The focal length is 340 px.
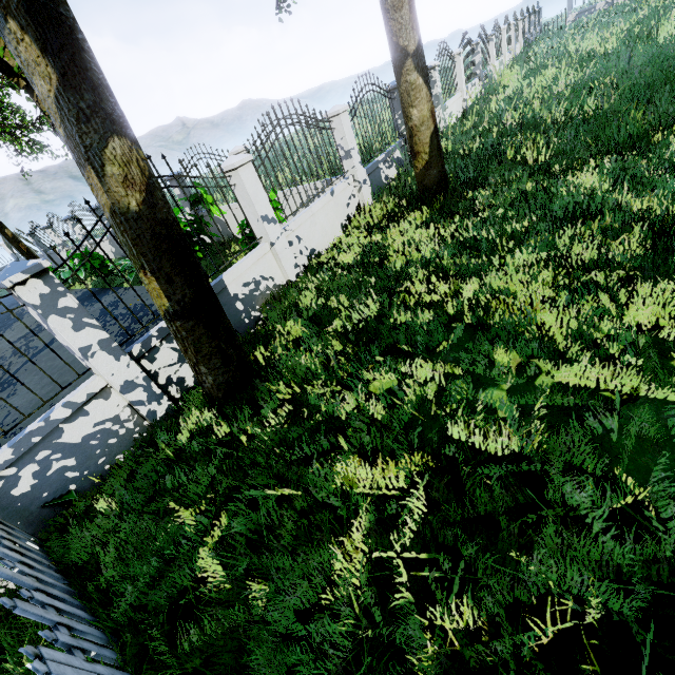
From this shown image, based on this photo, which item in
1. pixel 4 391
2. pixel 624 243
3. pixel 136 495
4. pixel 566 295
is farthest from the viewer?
pixel 4 391

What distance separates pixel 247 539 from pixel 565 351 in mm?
3390

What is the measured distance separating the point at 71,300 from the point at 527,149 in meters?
8.26

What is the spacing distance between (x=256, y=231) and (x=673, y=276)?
218 inches

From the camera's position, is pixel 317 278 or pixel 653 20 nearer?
pixel 317 278

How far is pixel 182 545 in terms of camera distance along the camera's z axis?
296 centimetres

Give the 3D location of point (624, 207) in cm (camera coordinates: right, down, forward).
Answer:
(379, -172, 445)

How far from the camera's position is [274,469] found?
125 inches

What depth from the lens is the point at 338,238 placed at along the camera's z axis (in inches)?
289

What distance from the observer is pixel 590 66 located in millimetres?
10609

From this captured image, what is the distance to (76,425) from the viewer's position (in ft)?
12.6

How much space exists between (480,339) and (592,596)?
216cm

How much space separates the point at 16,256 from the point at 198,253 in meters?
25.7

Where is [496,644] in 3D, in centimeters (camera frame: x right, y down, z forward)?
(82, 158, 174)

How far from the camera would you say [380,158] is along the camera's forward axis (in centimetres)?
879

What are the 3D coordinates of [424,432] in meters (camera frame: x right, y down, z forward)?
(0.85, 0.93, 3.29)

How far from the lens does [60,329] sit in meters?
3.56

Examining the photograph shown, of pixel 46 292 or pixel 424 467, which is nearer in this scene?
pixel 424 467

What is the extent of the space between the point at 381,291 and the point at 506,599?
3.60 metres

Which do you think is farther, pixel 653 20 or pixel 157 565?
pixel 653 20

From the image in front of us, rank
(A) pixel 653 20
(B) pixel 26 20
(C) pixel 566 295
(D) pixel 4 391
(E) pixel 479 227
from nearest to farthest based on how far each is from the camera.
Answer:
(B) pixel 26 20 → (C) pixel 566 295 → (E) pixel 479 227 → (D) pixel 4 391 → (A) pixel 653 20

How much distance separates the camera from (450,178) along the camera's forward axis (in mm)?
7453

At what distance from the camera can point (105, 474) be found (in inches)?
162
